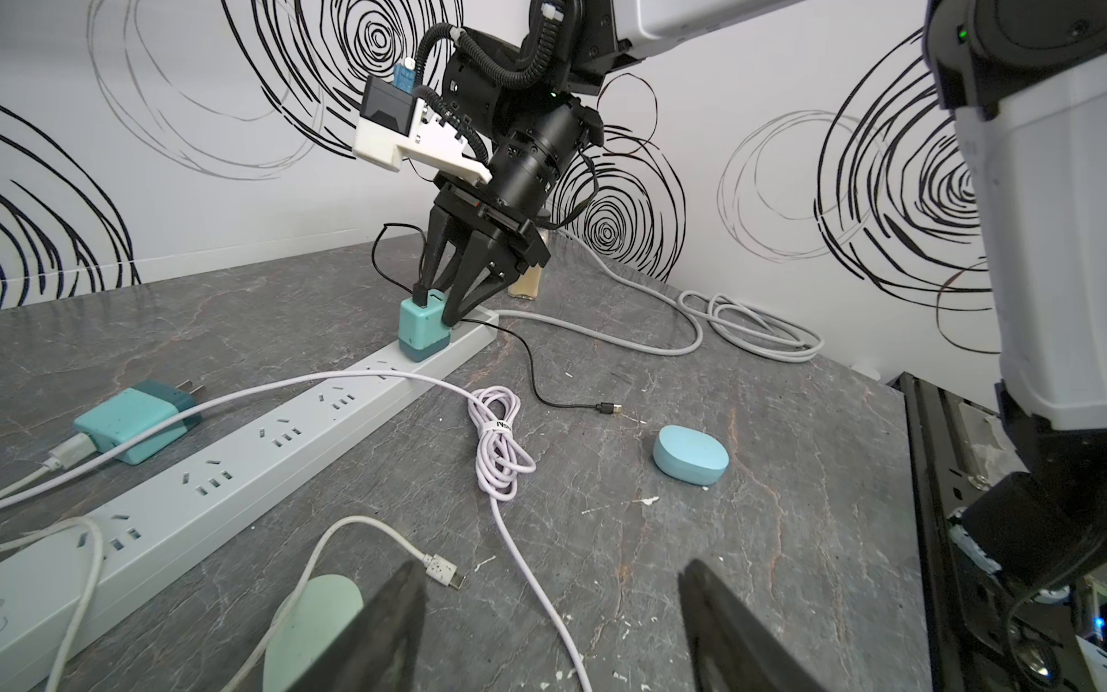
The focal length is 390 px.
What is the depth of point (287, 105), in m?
0.474
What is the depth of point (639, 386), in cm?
41.9
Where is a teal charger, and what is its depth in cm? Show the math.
Position in the image: (422, 336)
Endpoints: (398, 330), (442, 322)
Span in the image = √((442 - 398)² + (330 - 322)²) = 45 px
True span ≈ 3.5 cm
Depth = focal length × true span / span in the image = 390 × 3.5 / 45 = 30.3 cm
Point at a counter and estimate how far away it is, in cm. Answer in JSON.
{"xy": [796, 450], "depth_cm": 38.1}
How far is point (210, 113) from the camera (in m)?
0.425
